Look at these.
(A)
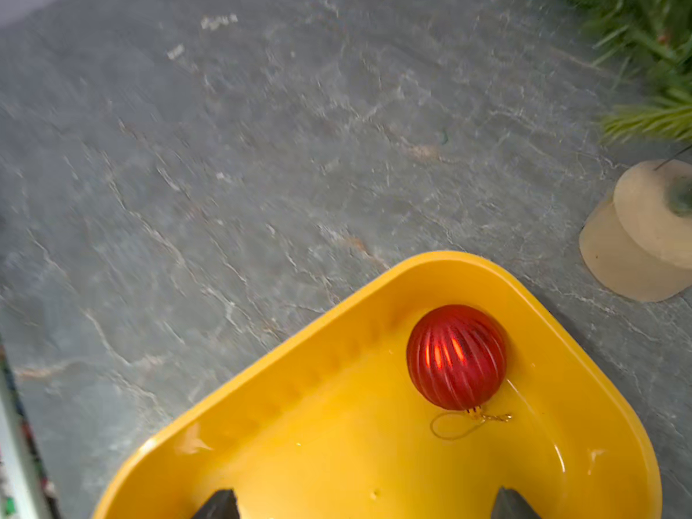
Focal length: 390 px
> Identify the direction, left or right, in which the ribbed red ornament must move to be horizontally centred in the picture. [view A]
Left.
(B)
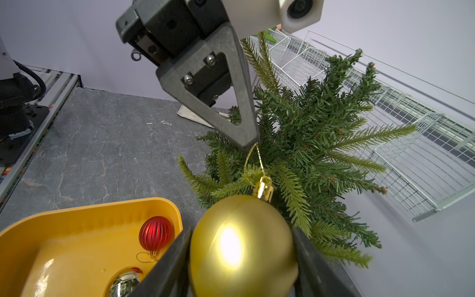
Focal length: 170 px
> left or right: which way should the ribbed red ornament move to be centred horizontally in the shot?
Right.
